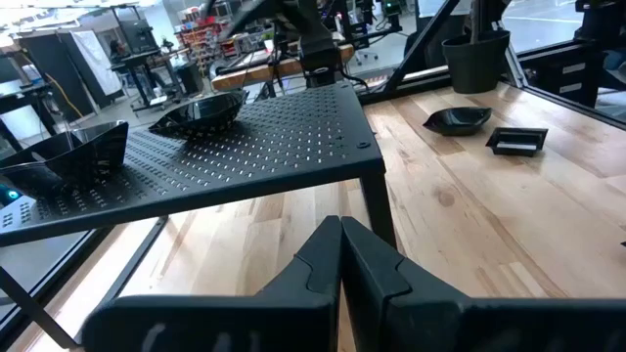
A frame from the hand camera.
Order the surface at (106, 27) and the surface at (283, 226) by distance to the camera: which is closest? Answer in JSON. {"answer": "surface at (283, 226)"}
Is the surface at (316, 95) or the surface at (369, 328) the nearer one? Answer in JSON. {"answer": "surface at (369, 328)"}
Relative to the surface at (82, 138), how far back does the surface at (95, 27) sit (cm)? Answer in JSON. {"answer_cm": 302.5}
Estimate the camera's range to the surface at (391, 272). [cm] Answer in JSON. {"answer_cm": 6.7}
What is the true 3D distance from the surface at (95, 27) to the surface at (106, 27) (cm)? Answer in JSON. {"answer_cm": 10.1}
